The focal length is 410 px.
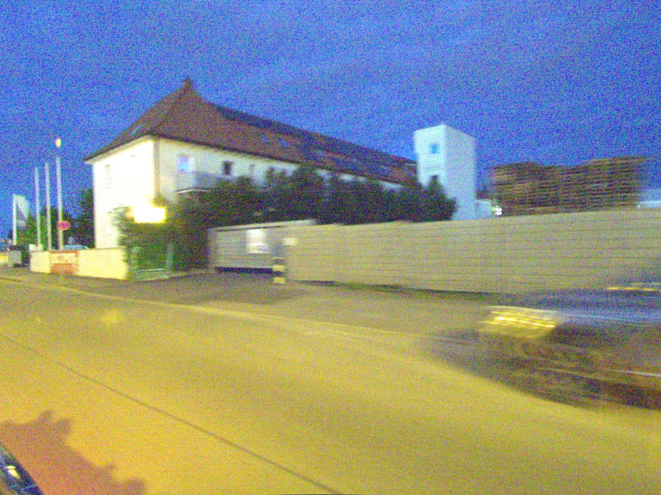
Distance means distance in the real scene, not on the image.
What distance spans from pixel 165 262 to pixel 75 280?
12.8 feet

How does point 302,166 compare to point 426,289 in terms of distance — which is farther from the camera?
point 302,166

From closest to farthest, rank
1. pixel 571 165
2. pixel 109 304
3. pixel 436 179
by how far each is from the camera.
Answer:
1. pixel 109 304
2. pixel 571 165
3. pixel 436 179

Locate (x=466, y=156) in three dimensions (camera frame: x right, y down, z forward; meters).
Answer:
(15.79, -10.22, 48.15)

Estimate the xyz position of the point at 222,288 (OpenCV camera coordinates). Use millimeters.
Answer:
(-3435, 1255, 13011)

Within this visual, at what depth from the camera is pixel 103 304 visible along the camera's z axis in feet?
33.1

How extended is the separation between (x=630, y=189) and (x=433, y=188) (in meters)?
26.6

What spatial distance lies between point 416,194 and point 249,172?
1737 centimetres

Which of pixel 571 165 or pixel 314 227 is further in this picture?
pixel 571 165

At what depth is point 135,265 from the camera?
19243 millimetres

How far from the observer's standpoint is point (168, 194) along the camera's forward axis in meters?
21.9

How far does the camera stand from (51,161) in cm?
2894

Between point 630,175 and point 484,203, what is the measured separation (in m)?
47.1

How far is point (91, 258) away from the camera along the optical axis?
22.2 metres

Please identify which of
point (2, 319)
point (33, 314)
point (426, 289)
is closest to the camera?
point (2, 319)

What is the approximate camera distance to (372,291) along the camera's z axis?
10912 mm

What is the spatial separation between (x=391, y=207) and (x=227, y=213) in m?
16.8

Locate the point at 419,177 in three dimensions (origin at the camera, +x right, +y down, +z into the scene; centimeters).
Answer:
(986, -751, 4588)

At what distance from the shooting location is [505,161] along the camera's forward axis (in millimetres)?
17949

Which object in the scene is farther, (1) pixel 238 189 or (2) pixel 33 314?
(1) pixel 238 189

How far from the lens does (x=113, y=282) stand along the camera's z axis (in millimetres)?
16392

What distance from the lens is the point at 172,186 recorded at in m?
23.3

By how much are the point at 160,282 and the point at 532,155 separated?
15.9 meters
